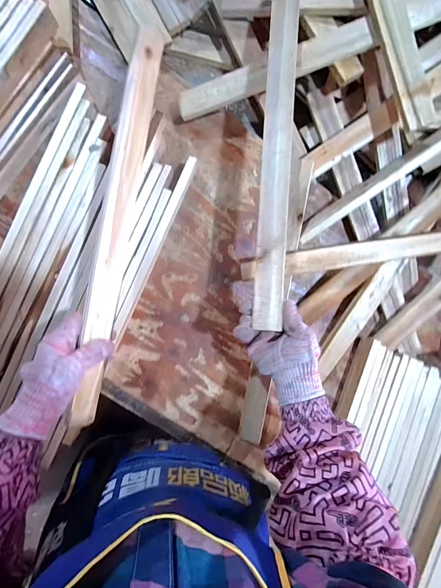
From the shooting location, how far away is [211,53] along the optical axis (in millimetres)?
542

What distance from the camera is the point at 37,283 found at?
47.6cm

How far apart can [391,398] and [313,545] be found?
32.1cm

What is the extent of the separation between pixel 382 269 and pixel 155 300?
1.320 feet

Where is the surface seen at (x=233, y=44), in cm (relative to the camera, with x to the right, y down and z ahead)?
(2.1, -40.8, 50.2)

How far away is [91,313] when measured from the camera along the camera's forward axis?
39.2 cm

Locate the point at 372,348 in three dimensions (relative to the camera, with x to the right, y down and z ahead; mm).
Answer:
(268, 96, 539)

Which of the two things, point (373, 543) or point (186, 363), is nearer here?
point (373, 543)

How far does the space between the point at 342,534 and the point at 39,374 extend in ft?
1.163

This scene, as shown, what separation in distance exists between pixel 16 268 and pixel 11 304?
2.22 inches

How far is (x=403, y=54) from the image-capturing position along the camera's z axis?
17.82 inches

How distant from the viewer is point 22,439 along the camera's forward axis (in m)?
0.327

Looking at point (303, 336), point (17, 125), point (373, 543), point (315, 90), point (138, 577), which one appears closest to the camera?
point (138, 577)

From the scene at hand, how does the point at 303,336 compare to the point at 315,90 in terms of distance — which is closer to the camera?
the point at 303,336

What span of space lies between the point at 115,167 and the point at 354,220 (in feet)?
1.333

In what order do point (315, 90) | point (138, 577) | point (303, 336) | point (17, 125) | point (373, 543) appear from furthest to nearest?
point (315, 90) → point (17, 125) → point (303, 336) → point (373, 543) → point (138, 577)

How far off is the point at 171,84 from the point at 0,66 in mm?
249

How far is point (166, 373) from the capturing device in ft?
1.765

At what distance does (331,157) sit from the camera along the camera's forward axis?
1.696ft

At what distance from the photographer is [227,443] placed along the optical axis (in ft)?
1.803

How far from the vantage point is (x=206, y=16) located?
522 mm

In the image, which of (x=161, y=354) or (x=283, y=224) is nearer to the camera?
(x=283, y=224)

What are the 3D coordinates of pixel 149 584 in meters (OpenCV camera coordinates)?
(-0.042, 0.172, 0.182)
